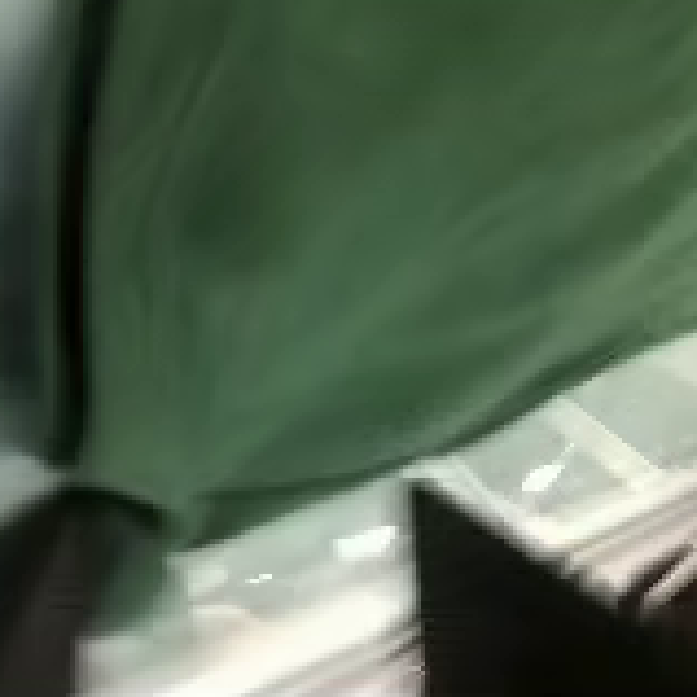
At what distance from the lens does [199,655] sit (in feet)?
0.897

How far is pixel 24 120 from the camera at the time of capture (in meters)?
0.117

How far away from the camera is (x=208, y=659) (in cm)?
27.9

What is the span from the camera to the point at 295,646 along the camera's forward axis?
0.313 metres
